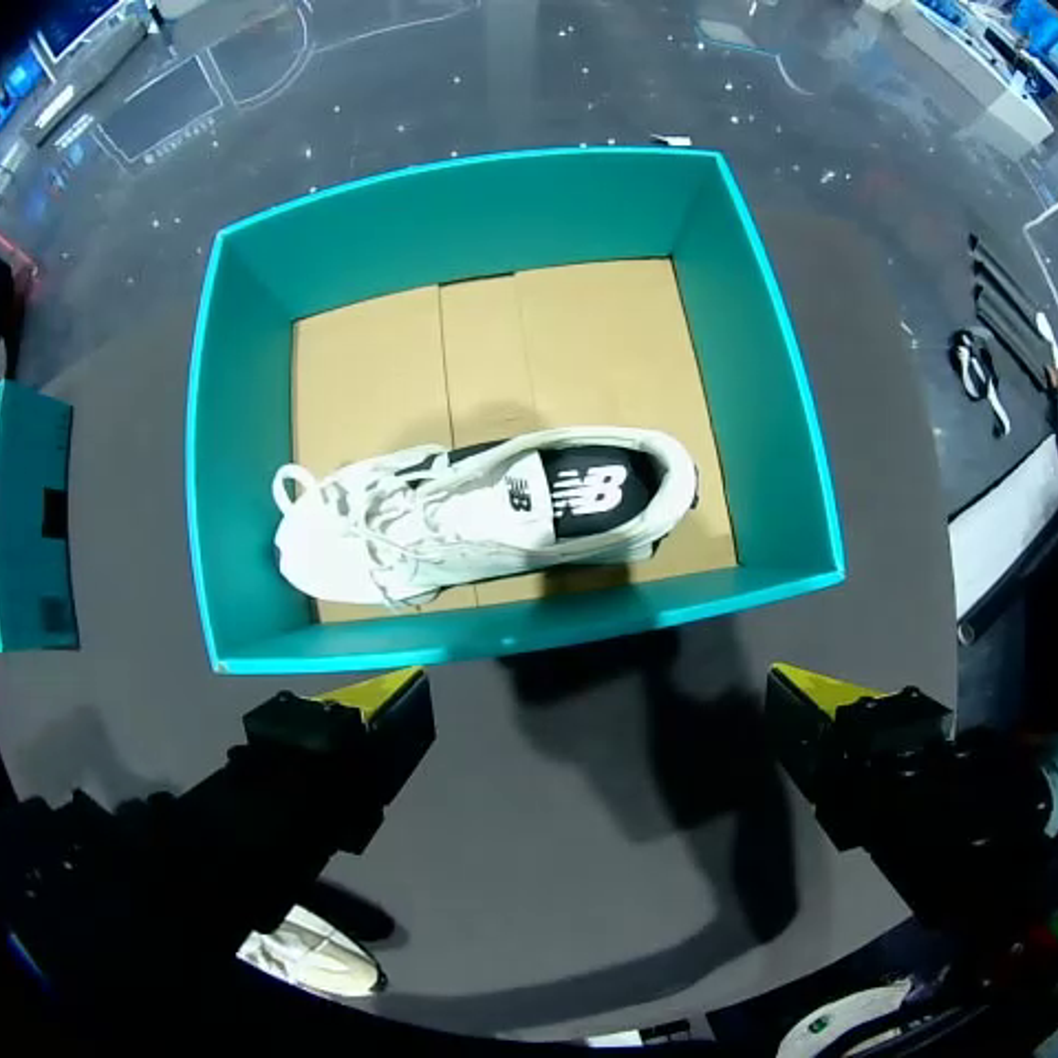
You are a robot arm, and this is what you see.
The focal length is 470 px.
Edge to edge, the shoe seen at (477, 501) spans 7.6 centimetres.
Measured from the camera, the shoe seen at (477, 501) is 26.2 centimetres away.
